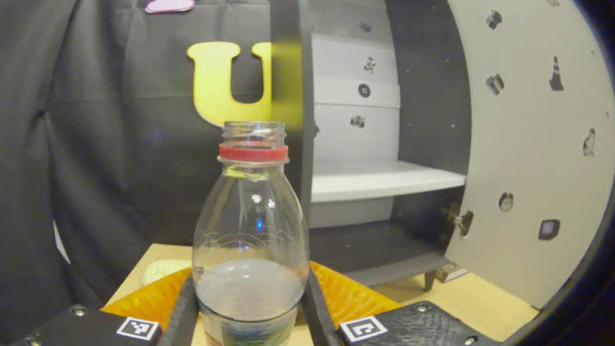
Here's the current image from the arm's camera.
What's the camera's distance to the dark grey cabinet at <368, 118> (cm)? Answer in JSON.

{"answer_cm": 67.5}

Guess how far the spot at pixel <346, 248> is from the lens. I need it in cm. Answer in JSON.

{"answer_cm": 56.6}

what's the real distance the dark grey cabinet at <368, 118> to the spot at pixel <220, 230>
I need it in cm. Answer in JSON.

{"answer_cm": 64.6}

